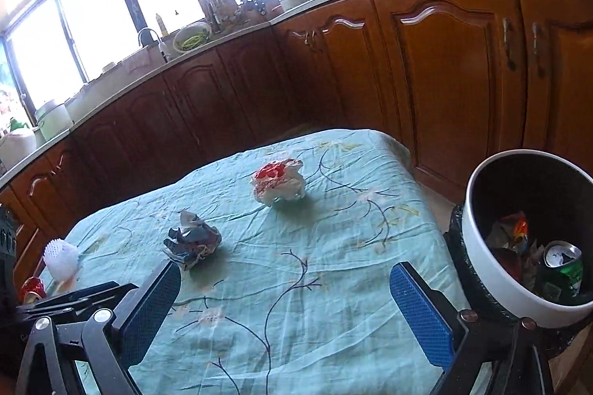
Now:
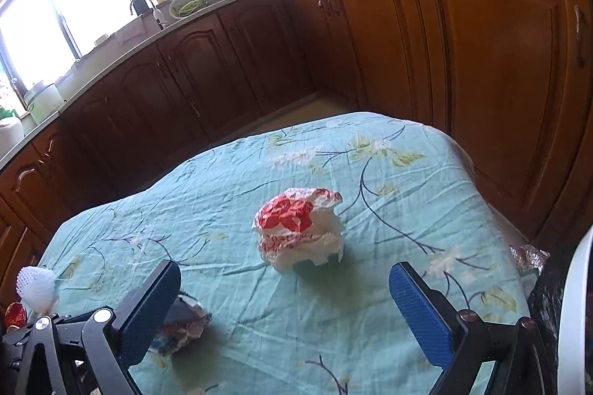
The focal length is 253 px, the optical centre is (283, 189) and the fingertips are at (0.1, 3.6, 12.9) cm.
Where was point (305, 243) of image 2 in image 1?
[280, 184]
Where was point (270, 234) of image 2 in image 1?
[261, 181]
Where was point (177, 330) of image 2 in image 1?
[197, 246]
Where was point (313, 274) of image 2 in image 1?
[286, 210]
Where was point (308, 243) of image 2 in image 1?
[281, 184]
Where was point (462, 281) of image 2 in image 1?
[379, 203]
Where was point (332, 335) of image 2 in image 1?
[298, 238]
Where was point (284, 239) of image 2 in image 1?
[268, 182]
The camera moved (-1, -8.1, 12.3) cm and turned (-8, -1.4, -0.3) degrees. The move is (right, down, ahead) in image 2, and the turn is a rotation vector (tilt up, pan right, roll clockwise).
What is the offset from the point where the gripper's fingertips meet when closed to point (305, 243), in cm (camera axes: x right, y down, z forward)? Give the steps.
In image 1: (280, 184)
Lens distortion: small
Without the rotation = (280, 184) rotated by (8, 1.4, 0.3) degrees = (286, 148)
Shift in y = 148 - 243 = -95 px
Pixels from centre = 148 - 189 = -41 px
Depth = (focal length * move down - pixels from centre * move ahead) / shift = (253 * (-8.1) - (-41) * 12.3) / (-95) = (-2049.3 - (-504.3)) / (-95) = -1545 / (-95) = 16.3 cm
Right of the camera = (x - centre x) * depth / focal length = (305 - 283) * 16.3 / 253 = 1.4 cm
Down from the camera = (y - centre y) * depth / focal length = (243 - 189) * 16.3 / 253 = 3.5 cm
From the fingertips = (right, down, depth) - fingertips = (1.4, 3.5, 16.3) - (0.1, 3.6, 12.9) = (1.3, -0.1, 3.4) cm
If I closed now, would that point be between the fingertips? no
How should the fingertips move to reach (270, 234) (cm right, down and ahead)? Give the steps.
In image 1: (261, 181)
Lens distortion: small
Without the rotation = (261, 181) rotated by (8, 1.4, 0.3) degrees = (267, 145)
Shift in y = 145 - 234 = -89 px
Pixels from centre = 145 - 189 = -44 px
Depth = (focal length * move down - pixels from centre * move ahead) / shift = (253 * (-8.1) - (-44) * 12.3) / (-89) = (-2049.3 - (-541.2)) / (-89) = -1508.1 / (-89) = 16.9 cm
Right of the camera = (x - centre x) * depth / focal length = (270 - 283) * 16.9 / 253 = -0.9 cm
Down from the camera = (y - centre y) * depth / focal length = (234 - 189) * 16.9 / 253 = 3.0 cm
From the fingertips = (right, down, depth) - fingertips = (-0.9, 3.0, 16.9) - (0.1, 3.6, 12.9) = (-1.0, -0.6, 4.0) cm
If I closed now, would that point be between the fingertips? no
